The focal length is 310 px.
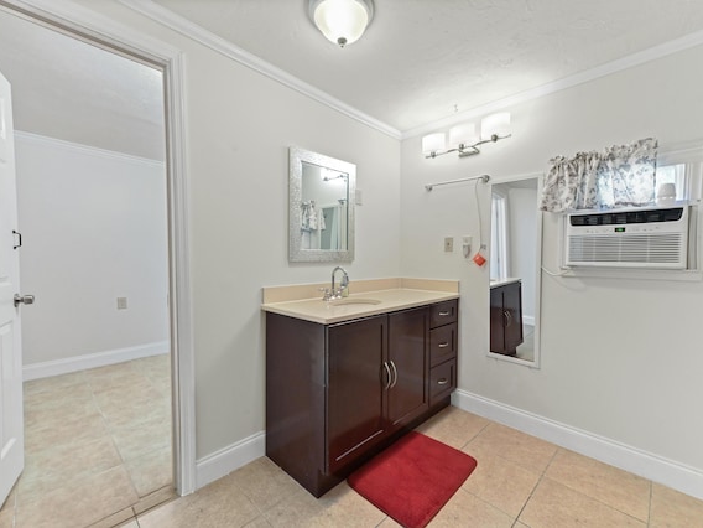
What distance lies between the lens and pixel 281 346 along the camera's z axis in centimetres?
178

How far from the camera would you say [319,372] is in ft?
5.04

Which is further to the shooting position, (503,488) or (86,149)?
(86,149)

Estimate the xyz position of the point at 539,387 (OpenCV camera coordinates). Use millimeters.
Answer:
(1268, 835, 2125)

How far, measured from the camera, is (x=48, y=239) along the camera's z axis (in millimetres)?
2985

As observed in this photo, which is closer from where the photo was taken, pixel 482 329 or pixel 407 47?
pixel 407 47

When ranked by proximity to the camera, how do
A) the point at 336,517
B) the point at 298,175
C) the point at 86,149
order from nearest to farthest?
the point at 336,517 < the point at 298,175 < the point at 86,149

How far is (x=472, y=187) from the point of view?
2423 millimetres

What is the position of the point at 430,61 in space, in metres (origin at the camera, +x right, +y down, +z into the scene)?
(0.45, -1.17, 1.81)

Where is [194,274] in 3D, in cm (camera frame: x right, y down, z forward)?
(-82, 5, 161)

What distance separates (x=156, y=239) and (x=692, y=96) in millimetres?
4600

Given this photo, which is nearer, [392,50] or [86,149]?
[392,50]

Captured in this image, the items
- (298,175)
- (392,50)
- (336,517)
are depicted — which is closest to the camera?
(336,517)

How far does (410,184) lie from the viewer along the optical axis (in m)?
2.81

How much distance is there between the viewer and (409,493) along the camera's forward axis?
1582 mm

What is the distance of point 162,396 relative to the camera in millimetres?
2651

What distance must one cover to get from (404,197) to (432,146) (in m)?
0.53

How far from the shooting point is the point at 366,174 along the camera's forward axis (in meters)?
2.58

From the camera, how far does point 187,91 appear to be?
1565mm

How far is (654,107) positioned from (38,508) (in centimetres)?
372

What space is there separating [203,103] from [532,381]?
105 inches

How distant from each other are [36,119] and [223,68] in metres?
2.11

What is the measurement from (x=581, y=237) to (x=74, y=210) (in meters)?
4.37
